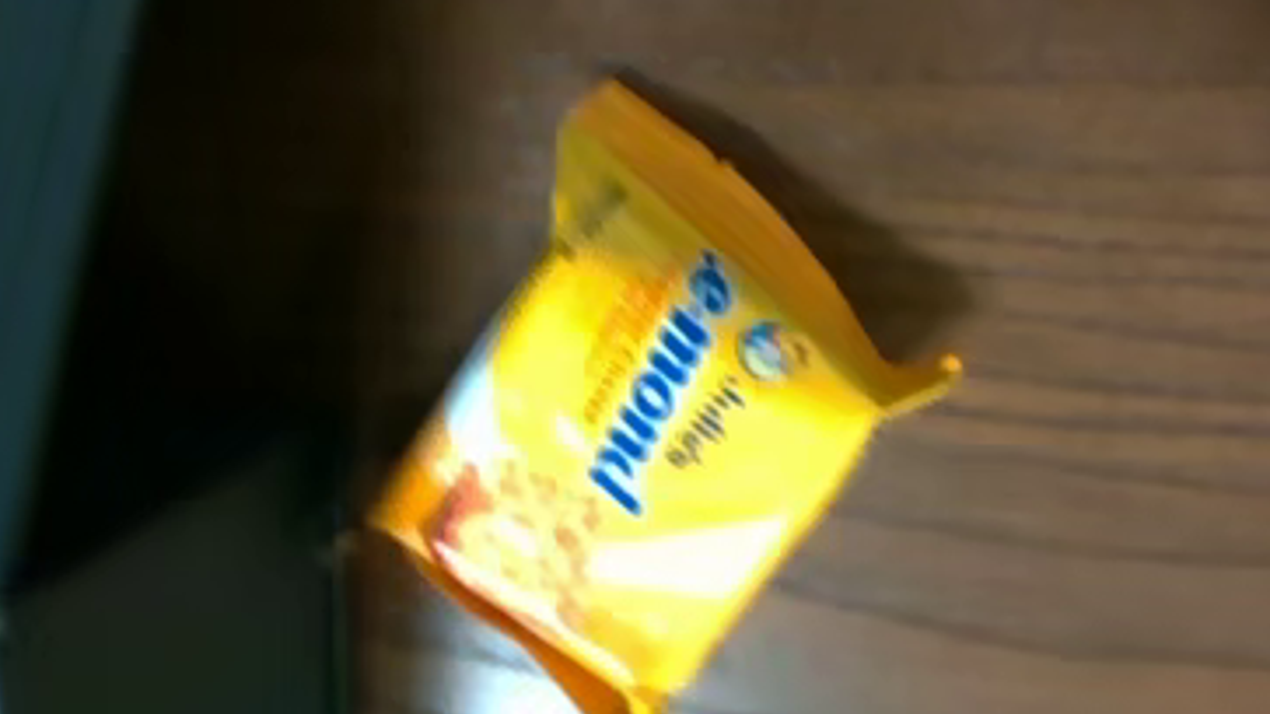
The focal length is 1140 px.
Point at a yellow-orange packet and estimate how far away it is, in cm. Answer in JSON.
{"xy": [624, 470], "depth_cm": 15.2}
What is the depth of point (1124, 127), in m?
0.151
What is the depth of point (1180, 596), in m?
0.168
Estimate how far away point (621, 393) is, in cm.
14.9
